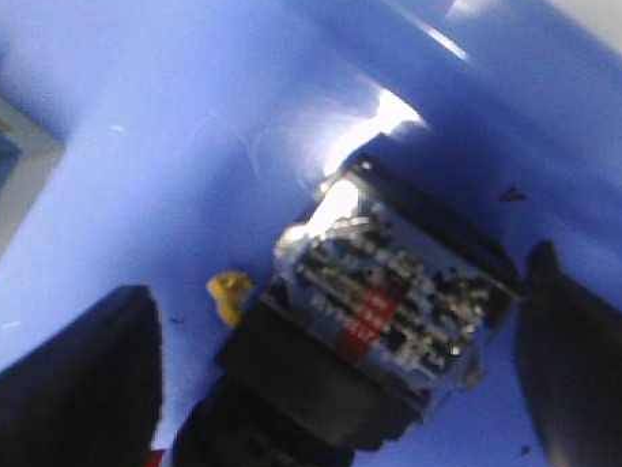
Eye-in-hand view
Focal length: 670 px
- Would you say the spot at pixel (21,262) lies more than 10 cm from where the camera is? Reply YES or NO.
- YES
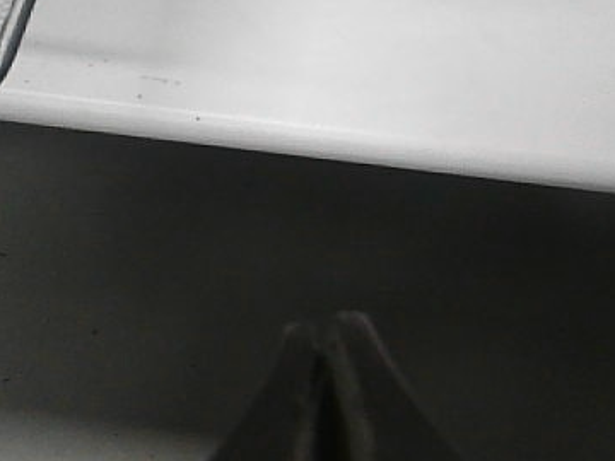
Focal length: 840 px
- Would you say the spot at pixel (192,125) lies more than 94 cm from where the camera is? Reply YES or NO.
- NO
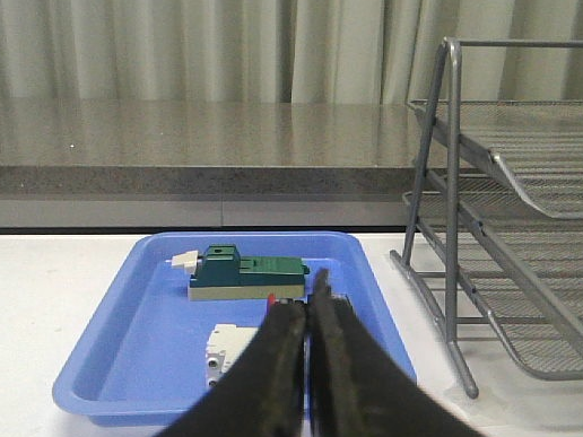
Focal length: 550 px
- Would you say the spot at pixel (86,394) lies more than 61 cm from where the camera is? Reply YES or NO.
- NO
